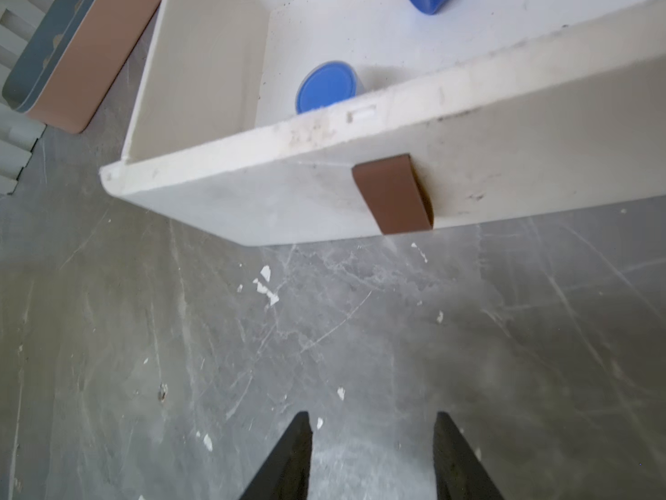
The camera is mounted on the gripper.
What's the z-distance of pixel x=337, y=387 from the camera? Reply in plain English.
Pixel x=337, y=387 has a depth from the camera of 5.8 in.
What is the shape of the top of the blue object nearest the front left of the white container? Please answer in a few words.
Round
The spot at x=391, y=339 or the brown handle at x=391, y=194, farther from camera? Reply in plain English.
Of the spot at x=391, y=339 and the brown handle at x=391, y=194, the one with the larger depth is the spot at x=391, y=339.
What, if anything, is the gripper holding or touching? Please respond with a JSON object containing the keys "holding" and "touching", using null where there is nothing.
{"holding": null, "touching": null}
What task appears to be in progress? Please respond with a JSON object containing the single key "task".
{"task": "possibly opening or closing a white drawer, or reaching for the items inside it"}
